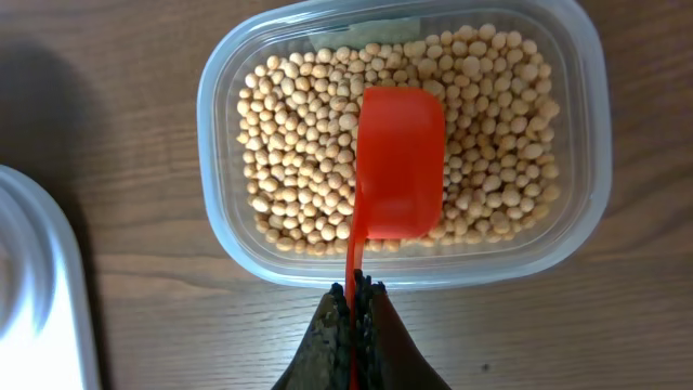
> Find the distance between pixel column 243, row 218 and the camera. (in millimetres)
156 mm.
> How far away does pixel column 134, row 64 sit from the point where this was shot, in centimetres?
23.2 cm.
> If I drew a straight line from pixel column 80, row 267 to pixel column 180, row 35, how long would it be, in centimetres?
16.9 cm.
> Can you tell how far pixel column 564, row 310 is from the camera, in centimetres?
19.8 cm.
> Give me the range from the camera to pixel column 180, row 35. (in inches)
8.9 in.
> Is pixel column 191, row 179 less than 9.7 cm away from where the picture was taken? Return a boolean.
False
